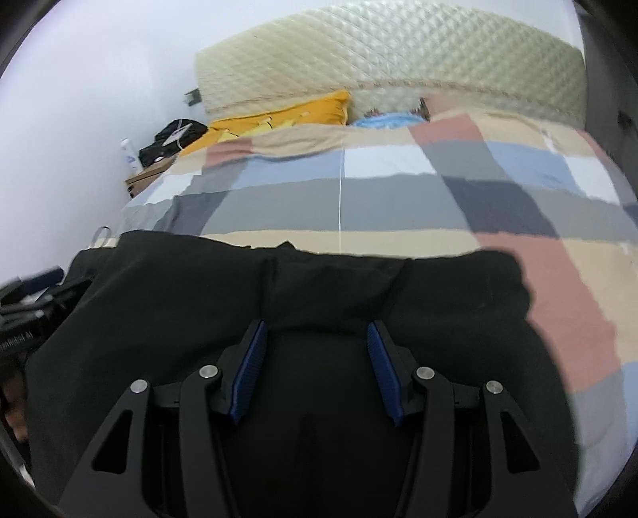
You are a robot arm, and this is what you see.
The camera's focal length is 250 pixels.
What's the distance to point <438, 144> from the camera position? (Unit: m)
0.487
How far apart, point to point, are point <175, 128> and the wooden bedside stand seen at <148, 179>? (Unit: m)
0.408
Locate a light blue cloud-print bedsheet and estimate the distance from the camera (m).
Light blue cloud-print bedsheet not found
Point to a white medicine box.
Can't see any white medicine box
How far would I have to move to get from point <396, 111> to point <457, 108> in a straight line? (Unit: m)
0.264
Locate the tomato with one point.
Not in view
